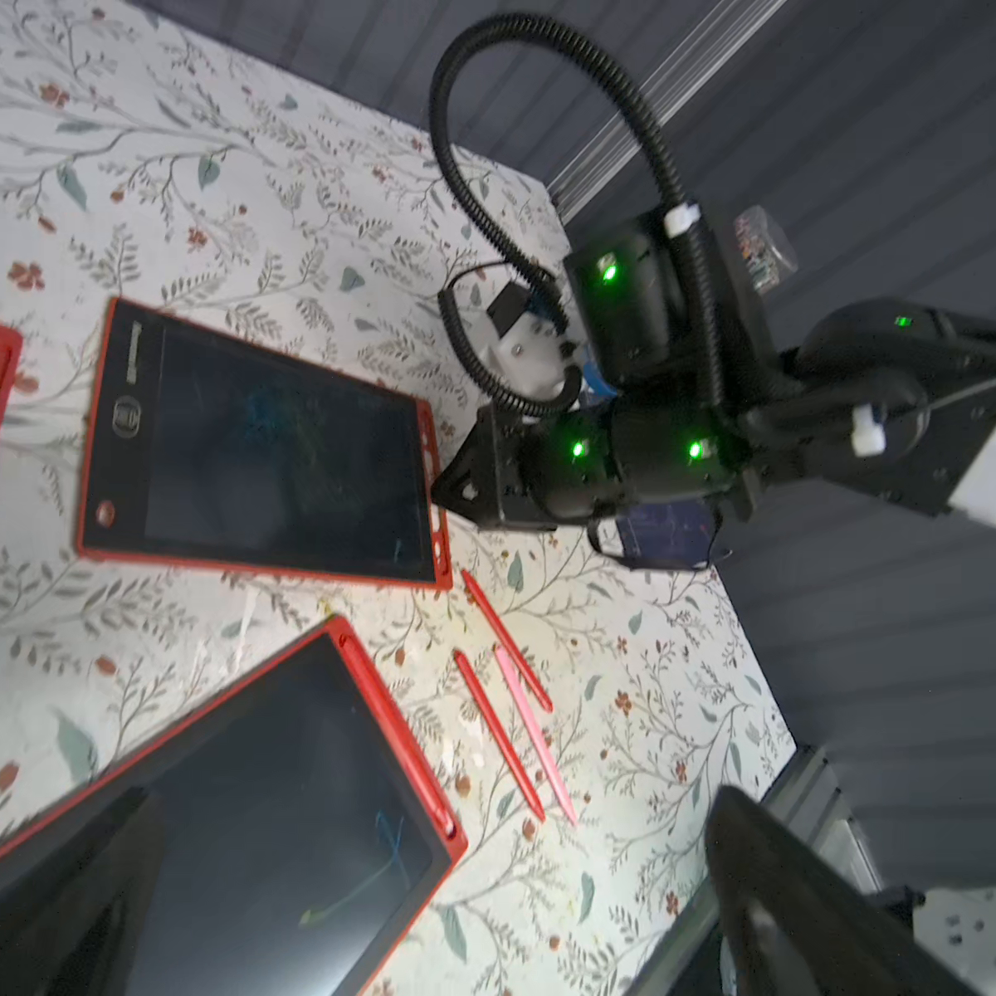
Question: need to line the fingers up with the writing tablet located at x=295, y=862, which way, left or right?
Answer: Left.

Question: Is the fingertip distance to the red stylus located at x=483, y=703 shorter than 5 in? Write 1 for yes and 0 for no.
Answer: 0

Question: How far off is the writing tablet located at x=295, y=862 from whoever took this picture?
Answer: 10.3 in.

Question: wrist view, how much up or down to line the jaws with the writing tablet located at x=295, y=862?
Answer: Down by 6.8 in.

